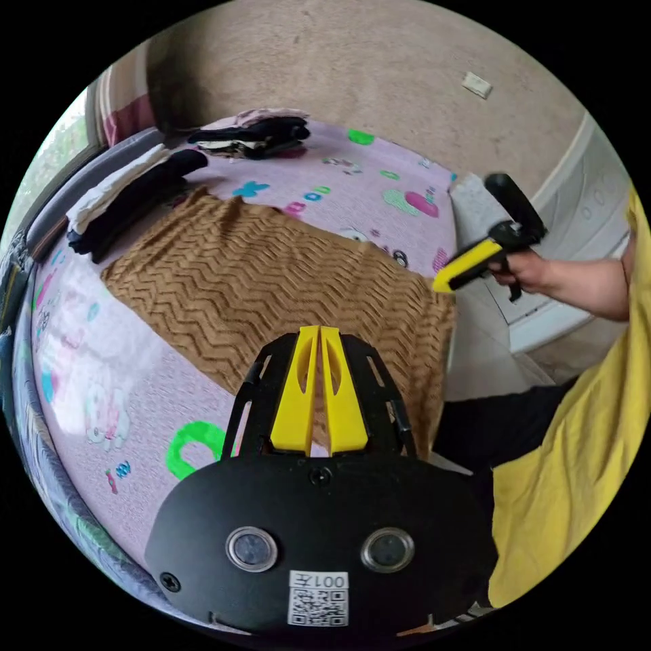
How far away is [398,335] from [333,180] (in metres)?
0.536

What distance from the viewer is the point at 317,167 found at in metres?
0.524

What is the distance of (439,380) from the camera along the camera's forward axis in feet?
0.823

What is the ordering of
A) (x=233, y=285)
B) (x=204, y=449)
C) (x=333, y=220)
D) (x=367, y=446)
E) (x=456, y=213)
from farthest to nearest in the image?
1. (x=456, y=213)
2. (x=333, y=220)
3. (x=233, y=285)
4. (x=204, y=449)
5. (x=367, y=446)

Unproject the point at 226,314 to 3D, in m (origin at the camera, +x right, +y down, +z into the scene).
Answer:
(-0.141, -0.022, 0.243)

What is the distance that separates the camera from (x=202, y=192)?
350mm

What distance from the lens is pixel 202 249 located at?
283 mm

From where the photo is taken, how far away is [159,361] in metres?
0.222

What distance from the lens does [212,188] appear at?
397 mm

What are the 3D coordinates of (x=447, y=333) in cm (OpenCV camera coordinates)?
(20.2, 0.5, 28.4)

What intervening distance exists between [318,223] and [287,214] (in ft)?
0.241

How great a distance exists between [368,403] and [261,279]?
26.1 cm

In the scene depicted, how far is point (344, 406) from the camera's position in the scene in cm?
7.5

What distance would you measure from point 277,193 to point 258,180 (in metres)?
0.116

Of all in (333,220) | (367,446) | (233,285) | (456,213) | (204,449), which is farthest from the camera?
(456,213)

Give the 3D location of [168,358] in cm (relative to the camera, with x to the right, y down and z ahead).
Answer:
(-24.2, 4.2, 22.7)

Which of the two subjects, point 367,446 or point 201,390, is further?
point 201,390

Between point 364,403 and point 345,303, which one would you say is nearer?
point 364,403

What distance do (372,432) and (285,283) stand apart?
10.26 inches

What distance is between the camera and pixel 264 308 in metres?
0.261

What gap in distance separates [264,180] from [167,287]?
429 mm

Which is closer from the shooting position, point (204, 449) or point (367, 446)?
point (367, 446)

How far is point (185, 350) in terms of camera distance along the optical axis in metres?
0.219
